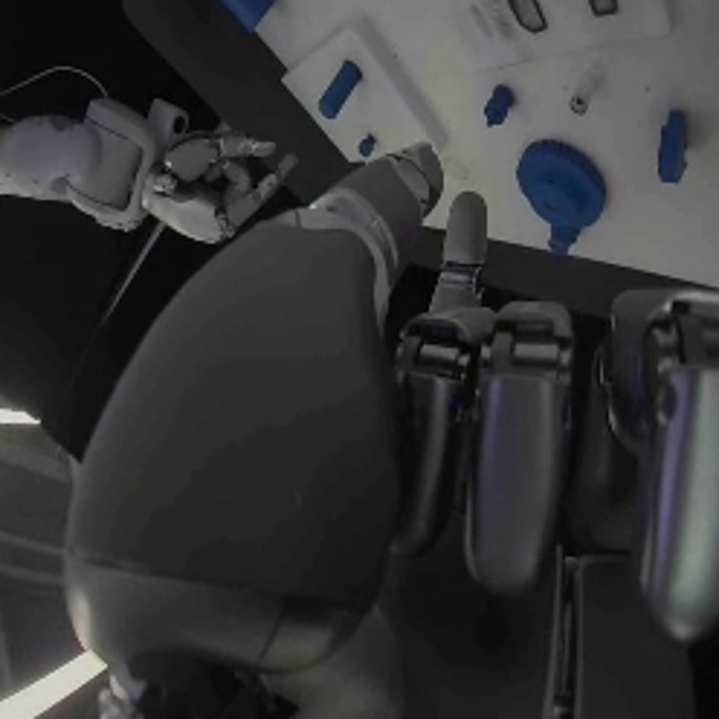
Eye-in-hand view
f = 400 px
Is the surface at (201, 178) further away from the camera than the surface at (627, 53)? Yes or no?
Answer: Yes
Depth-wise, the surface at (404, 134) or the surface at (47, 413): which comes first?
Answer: surface at (404, 134)
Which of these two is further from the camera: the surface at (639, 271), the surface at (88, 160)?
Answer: surface at (88, 160)
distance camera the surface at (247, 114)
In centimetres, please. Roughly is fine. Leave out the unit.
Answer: 51
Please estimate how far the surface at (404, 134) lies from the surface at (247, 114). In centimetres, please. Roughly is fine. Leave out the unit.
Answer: 34
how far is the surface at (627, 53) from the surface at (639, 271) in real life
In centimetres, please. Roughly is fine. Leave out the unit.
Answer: 15
